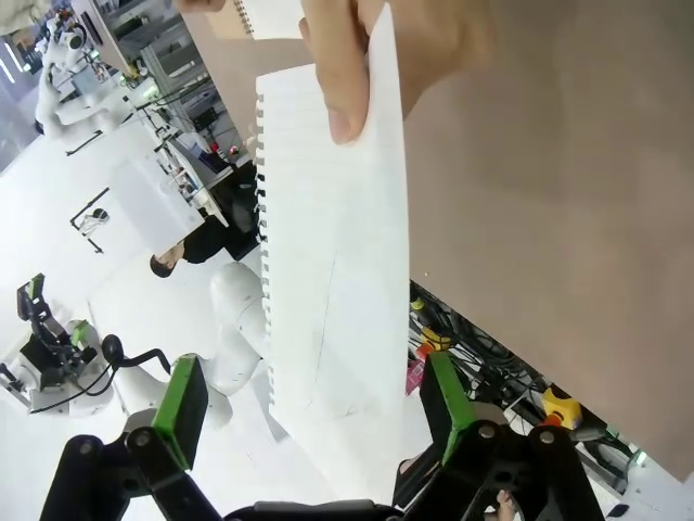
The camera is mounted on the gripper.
the spot at pixel (619, 75) depth from viewpoint ... 0.16 m
closer to camera (the spot at pixel (146, 123) vs the spot at pixel (617, 459)) ... the spot at pixel (617, 459)
the spot at pixel (525, 63) vs the spot at pixel (197, 141) nearer ... the spot at pixel (525, 63)
the spot at pixel (18, 167) camera depth ... 2.10 m
